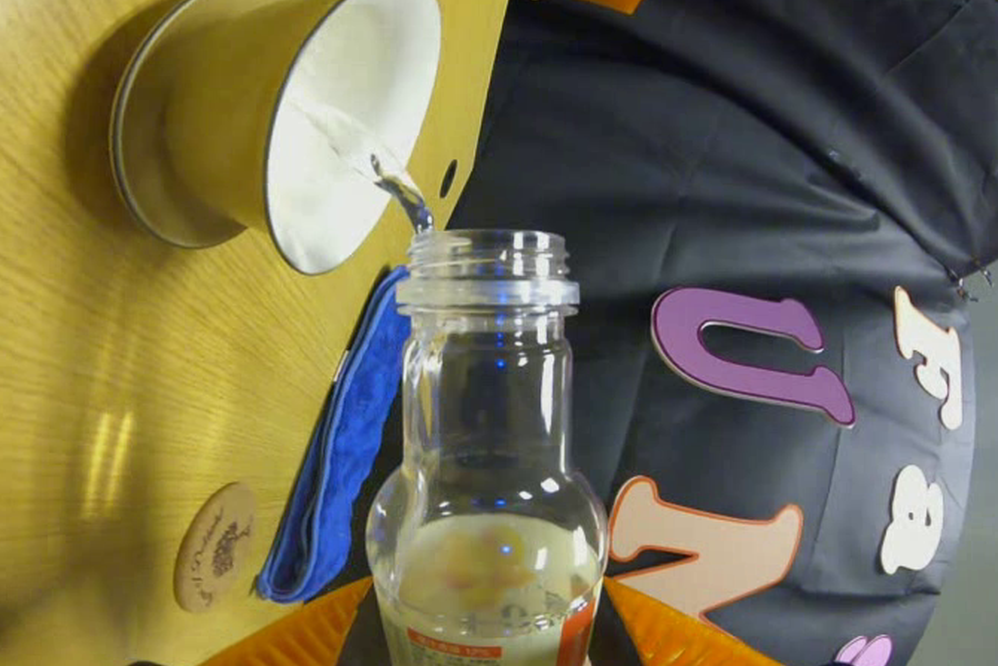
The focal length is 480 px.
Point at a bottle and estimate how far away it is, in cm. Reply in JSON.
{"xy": [487, 540], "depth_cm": 9.1}
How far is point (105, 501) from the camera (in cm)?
14.1
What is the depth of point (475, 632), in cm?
8.5
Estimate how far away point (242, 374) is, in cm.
24.8
